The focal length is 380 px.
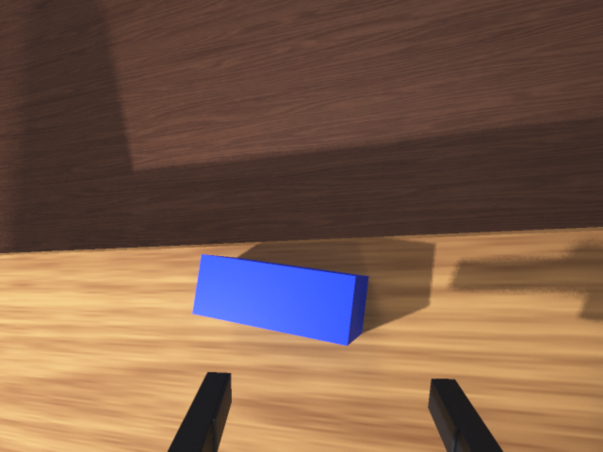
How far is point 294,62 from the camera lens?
1117 mm

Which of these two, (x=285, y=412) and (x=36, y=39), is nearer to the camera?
(x=285, y=412)

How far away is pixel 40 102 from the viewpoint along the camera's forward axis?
1.457 meters

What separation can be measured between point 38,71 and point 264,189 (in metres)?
1.122

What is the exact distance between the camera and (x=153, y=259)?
10.84 inches

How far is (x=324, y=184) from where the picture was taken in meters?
1.040

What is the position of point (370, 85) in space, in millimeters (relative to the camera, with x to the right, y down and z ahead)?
(189, -385, 1032)

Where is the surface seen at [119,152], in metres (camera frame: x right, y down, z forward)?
(-0.625, -0.254, 1.296)

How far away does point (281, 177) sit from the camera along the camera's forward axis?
3.560ft

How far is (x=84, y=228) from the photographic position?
1.304 metres

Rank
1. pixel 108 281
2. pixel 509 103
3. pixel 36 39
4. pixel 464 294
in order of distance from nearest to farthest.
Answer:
1. pixel 464 294
2. pixel 108 281
3. pixel 509 103
4. pixel 36 39

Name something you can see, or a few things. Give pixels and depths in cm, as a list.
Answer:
- block [282, 298]: 19.6 cm

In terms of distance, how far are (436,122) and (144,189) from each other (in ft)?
3.000

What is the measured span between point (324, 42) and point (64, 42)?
1.057 meters

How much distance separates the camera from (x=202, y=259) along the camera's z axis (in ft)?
0.703

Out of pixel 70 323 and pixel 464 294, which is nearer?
pixel 464 294

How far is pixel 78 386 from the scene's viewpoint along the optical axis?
0.929ft

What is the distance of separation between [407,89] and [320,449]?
957 mm
